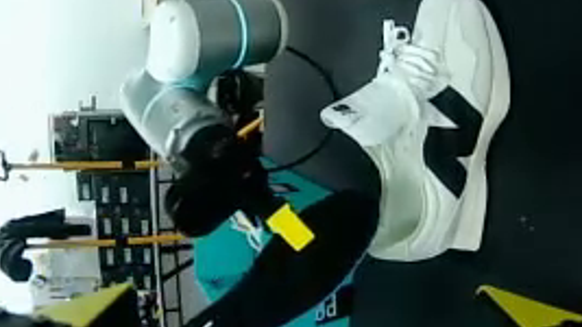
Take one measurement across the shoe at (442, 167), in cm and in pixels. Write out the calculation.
Physical span ≈ 25.2 cm
Opposite edges: (392, 22), (471, 249)
Span in the image = √((471 - 392)² + (249 - 22)²) = 240 px
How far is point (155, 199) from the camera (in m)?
2.975
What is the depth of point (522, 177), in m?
0.411
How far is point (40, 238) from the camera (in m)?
2.531
